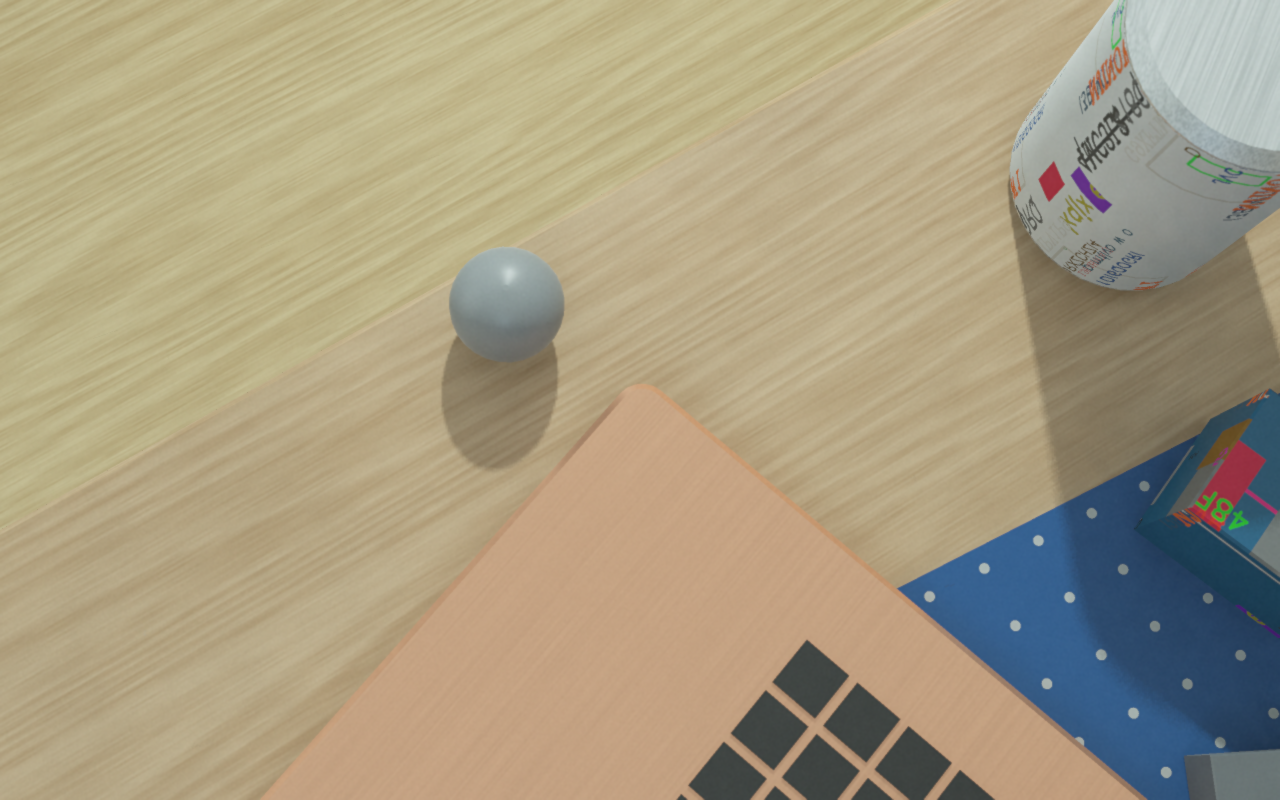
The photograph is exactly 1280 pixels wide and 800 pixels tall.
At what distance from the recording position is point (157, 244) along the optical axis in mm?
1273

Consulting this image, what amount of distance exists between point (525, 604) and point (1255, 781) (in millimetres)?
215

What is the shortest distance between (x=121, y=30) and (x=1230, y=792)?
3.753 ft

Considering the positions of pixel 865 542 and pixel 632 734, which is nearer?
pixel 632 734

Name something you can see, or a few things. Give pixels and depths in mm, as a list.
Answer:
- ball [506,304]: 448 mm

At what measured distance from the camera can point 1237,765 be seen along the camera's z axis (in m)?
0.444

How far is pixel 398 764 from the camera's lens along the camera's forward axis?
0.437 m

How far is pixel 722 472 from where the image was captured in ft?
1.515

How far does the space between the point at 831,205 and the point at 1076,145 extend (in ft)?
0.277

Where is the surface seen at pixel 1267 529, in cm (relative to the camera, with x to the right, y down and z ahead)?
(17.7, 3.6, 43.7)

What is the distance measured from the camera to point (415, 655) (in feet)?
1.456

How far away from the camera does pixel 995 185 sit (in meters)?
0.503

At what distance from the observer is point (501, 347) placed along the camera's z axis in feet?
1.490

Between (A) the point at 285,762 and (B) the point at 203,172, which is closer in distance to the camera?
(A) the point at 285,762

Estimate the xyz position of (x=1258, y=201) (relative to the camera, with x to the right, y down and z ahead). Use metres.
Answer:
(0.166, -0.053, 0.416)

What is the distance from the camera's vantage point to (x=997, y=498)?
479mm

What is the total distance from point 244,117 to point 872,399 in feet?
3.096
